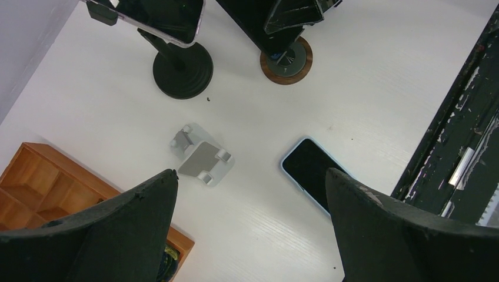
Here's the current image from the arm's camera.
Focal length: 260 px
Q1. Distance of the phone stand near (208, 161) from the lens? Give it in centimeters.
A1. 41.2 centimeters

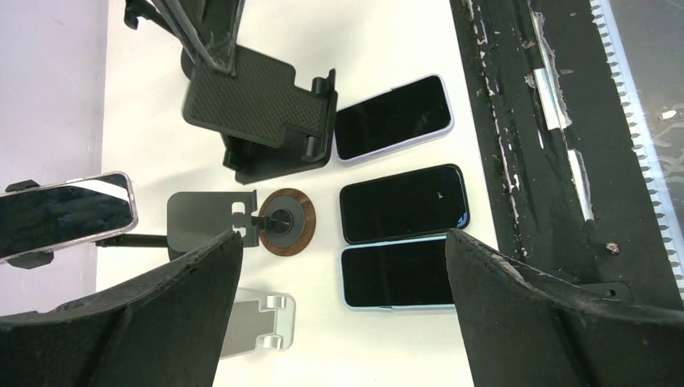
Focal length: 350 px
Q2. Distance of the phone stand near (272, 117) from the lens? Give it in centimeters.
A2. 24.7 centimeters

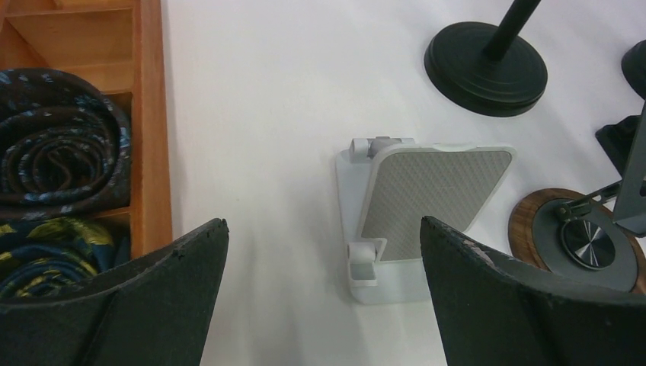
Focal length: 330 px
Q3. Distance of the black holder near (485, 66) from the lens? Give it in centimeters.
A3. 29.3 centimeters

